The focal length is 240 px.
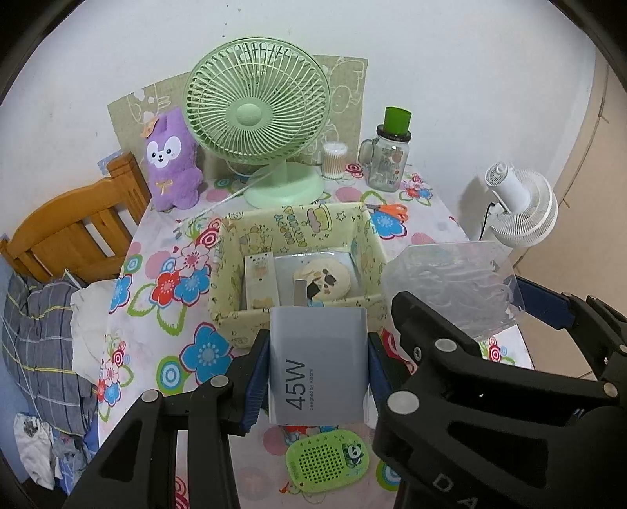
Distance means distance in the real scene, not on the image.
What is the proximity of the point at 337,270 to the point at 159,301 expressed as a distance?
292 mm

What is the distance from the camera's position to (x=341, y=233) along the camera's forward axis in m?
0.353

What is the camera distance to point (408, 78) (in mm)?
401

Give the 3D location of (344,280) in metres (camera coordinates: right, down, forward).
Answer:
(0.040, 0.009, 0.341)

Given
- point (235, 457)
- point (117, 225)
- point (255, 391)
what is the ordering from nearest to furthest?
1. point (255, 391)
2. point (235, 457)
3. point (117, 225)

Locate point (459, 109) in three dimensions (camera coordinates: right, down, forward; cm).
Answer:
(40.0, -46.1, 46.5)

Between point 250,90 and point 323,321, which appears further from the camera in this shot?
point 250,90

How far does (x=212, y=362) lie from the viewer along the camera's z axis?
282 mm

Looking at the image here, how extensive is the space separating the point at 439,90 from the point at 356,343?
0.666 metres

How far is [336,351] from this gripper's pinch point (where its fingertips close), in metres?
0.031

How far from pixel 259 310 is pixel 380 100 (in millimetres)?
544

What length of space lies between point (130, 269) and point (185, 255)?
13.1 centimetres

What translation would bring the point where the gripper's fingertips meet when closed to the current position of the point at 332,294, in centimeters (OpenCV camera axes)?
(2.2, -0.6, 19.6)

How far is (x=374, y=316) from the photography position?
0.260 meters

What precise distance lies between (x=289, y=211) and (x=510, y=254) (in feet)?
4.544

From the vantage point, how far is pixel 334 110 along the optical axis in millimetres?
462

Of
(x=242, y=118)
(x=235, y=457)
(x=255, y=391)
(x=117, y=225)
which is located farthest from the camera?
(x=117, y=225)

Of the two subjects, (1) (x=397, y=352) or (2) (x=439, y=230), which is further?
(2) (x=439, y=230)

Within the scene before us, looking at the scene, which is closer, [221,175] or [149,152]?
[149,152]

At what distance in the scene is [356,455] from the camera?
21.3 cm

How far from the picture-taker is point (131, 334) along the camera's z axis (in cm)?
29.3

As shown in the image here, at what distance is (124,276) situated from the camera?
35.8 cm

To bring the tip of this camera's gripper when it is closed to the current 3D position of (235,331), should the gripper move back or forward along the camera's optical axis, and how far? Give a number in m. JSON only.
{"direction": "forward", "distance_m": 0.111}

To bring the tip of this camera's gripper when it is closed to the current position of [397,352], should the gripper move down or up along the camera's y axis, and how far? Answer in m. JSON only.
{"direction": "down", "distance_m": 0.068}

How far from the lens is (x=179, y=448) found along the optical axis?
20.7cm

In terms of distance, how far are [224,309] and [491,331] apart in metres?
0.241

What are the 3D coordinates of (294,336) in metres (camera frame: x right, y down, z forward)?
(-0.010, 0.028, 0.103)
